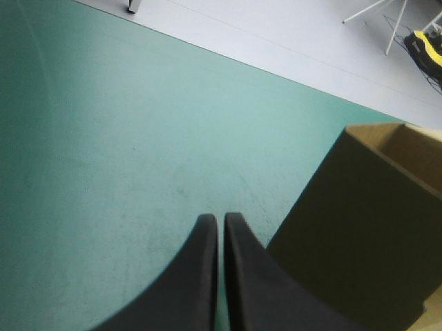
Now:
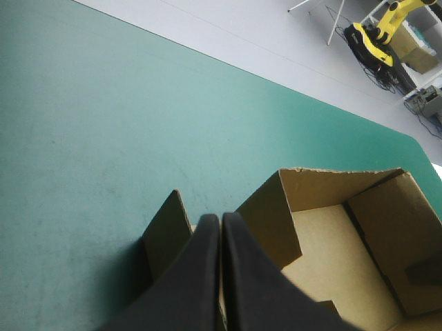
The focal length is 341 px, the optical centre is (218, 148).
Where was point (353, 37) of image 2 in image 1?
[414, 46]
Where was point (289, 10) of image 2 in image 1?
[343, 22]
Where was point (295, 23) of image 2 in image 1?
[350, 34]
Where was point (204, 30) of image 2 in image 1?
[256, 46]
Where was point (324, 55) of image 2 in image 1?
[383, 65]
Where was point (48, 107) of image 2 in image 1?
[128, 119]
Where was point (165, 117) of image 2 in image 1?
[225, 127]
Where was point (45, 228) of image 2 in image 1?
[128, 221]
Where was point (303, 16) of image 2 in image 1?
[359, 26]
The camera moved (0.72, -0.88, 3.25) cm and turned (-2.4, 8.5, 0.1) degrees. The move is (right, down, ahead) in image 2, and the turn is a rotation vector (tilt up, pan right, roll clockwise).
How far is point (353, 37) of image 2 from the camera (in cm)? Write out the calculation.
Match in image 1: (414, 46)
Lens distortion: small
With the camera's turn undone = (414, 46) rotated by (2.4, -8.5, -0.1) degrees = (353, 38)
Disparity in y = 38 - 37 = 1 px, too small to triangulate
Depth by eye ~ 342.3 cm
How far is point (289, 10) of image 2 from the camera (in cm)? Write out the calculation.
Match in image 1: (343, 22)
Lens distortion: small
With the camera's turn undone = (343, 22) rotated by (2.4, -8.5, -0.1) degrees = (289, 11)
Disparity in y = 11 - 10 = 1 px, too small to triangulate
Depth by eye ~ 315.4 cm
